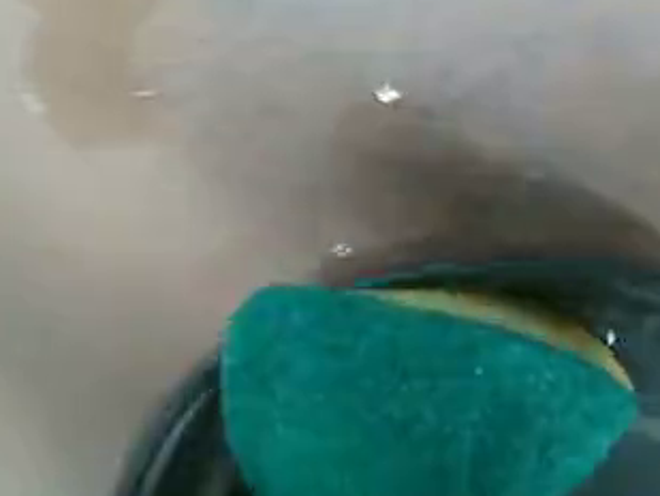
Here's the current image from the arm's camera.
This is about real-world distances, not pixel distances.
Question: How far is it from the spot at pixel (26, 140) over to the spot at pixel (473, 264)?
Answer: ~92 millimetres.

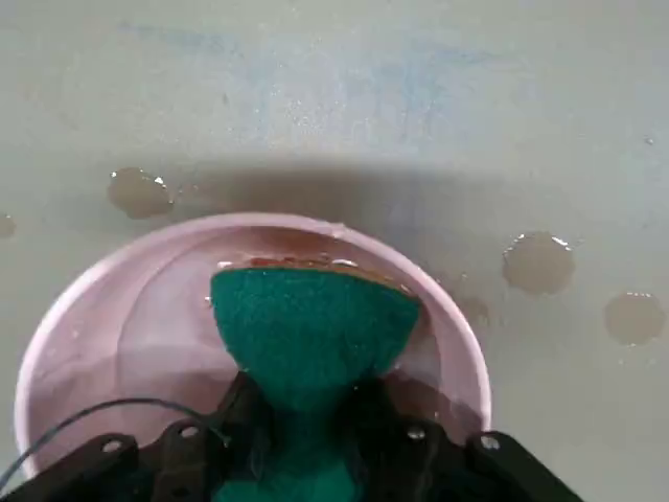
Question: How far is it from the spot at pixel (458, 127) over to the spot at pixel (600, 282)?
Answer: ~90 millimetres.

